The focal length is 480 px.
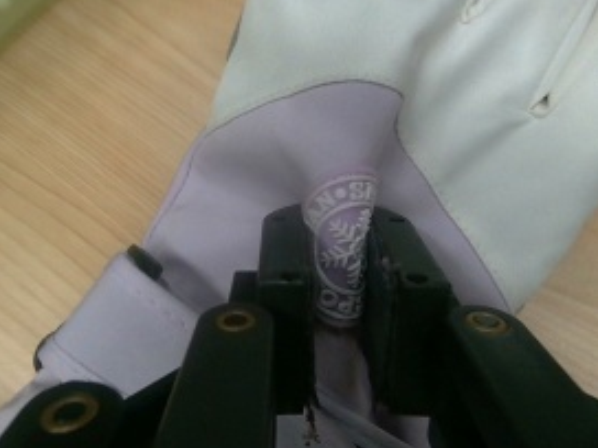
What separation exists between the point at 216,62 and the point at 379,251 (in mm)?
171

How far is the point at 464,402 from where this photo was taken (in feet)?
0.211

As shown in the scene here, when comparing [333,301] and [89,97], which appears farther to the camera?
[89,97]

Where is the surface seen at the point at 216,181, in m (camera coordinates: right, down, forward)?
(-0.020, -0.010, 0.117)

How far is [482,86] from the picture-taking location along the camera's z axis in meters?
0.102

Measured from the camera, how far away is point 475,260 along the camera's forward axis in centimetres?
11.1

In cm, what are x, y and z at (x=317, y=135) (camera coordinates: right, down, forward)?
(0.4, -1.7, 9.4)

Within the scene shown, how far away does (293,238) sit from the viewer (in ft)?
0.290

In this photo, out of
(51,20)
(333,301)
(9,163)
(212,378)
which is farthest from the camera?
(51,20)

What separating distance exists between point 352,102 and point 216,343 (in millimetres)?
53

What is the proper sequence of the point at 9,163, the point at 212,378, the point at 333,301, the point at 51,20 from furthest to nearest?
the point at 51,20, the point at 9,163, the point at 333,301, the point at 212,378

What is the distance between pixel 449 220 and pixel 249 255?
0.047 metres

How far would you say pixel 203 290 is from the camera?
121 millimetres

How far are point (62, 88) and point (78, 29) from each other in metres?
0.035

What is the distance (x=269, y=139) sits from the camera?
9.8 centimetres

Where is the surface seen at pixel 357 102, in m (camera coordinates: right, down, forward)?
(0.011, -0.024, 0.093)

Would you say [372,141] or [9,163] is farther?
[9,163]

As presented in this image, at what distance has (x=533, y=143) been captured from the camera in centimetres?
10.4

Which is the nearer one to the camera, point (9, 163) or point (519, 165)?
point (519, 165)

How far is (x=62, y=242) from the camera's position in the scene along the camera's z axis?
196mm

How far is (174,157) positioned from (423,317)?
0.159m

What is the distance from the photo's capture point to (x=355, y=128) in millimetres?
93
